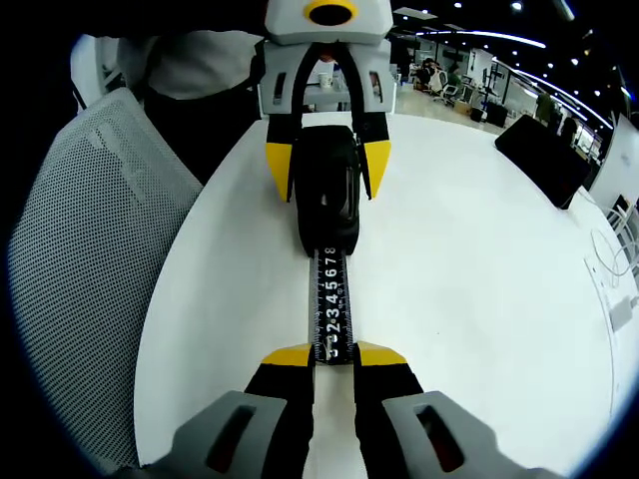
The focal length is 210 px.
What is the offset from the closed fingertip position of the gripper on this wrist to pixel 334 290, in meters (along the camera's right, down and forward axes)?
(0.000, -0.031, 0.014)

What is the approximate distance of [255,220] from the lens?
0.653ft

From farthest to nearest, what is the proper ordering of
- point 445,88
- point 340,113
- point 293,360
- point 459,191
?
point 445,88, point 340,113, point 459,191, point 293,360

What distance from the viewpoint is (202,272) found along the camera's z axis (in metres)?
0.161

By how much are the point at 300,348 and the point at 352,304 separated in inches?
2.26

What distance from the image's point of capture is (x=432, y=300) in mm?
139

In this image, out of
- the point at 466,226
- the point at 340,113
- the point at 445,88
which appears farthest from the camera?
the point at 445,88

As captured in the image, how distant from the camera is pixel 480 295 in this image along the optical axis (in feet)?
0.451

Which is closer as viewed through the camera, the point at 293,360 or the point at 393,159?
the point at 293,360

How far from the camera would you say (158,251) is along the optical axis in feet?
0.638

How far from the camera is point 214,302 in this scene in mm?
144

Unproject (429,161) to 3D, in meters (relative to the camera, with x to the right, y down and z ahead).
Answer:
(0.149, -0.123, 0.268)

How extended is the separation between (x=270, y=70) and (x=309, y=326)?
0.599ft

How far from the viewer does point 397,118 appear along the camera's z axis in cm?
39.6

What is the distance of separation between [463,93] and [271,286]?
16.814 ft

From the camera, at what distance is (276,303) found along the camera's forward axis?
144mm

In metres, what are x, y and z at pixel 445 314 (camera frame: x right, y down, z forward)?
(0.085, 0.051, 0.132)

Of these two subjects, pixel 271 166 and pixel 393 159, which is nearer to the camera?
pixel 271 166

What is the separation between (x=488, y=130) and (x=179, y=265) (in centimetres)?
428.7

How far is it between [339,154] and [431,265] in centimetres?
11.2

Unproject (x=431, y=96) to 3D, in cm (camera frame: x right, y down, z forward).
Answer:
(223.9, -322.8, 334.1)

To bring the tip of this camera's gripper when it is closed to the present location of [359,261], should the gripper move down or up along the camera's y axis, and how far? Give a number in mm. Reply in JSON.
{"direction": "up", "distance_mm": 49}

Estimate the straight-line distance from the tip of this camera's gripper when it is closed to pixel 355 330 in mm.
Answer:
16

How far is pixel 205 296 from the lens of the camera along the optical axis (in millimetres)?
147

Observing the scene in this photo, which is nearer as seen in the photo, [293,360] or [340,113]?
[293,360]

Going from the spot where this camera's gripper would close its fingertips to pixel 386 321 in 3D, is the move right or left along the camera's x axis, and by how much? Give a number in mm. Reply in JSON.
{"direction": "right", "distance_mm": 35}

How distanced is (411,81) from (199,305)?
5.490m
